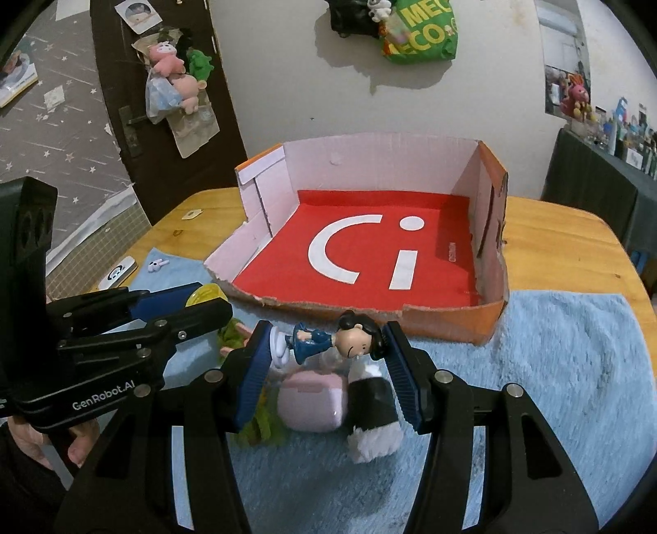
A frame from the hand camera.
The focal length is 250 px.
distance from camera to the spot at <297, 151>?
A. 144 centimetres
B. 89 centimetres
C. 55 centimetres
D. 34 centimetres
D
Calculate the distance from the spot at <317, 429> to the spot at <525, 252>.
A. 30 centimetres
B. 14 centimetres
A
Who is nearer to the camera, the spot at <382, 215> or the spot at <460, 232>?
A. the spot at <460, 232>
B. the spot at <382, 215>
A
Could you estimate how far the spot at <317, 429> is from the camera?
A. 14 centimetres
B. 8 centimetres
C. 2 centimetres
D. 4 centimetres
A
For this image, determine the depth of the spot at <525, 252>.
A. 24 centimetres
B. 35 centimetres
A
